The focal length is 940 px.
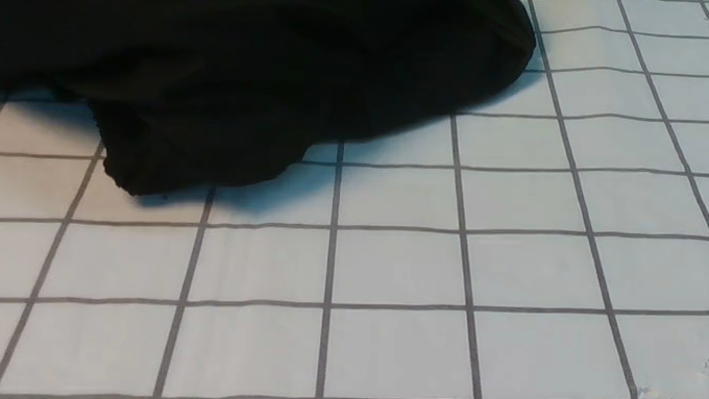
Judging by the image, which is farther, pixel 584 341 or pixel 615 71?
pixel 615 71

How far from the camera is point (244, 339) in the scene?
31.0 centimetres

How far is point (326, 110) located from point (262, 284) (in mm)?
75

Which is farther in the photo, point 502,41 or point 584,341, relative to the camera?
point 502,41

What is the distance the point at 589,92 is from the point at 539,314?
143 millimetres

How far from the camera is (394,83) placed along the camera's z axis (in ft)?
1.28

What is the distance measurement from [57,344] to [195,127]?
85 mm

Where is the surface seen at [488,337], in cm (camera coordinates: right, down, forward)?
(4.4, 4.5, 30.9)

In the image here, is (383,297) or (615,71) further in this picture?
(615,71)

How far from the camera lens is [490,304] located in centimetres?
32.1

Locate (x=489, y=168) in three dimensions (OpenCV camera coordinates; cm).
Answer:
(5.5, -1.3, 37.8)

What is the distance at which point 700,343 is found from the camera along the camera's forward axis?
309 millimetres

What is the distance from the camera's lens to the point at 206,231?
0.35 meters

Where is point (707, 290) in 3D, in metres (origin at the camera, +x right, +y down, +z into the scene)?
(0.125, 0.032, 0.328)

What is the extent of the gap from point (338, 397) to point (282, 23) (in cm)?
13.5

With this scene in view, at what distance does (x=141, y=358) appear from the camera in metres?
0.30

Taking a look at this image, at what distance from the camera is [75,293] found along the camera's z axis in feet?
1.08

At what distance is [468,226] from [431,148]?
50 millimetres

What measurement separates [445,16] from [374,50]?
0.07 metres

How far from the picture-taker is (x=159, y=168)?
34.9cm

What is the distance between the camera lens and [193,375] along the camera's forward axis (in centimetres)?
29.9
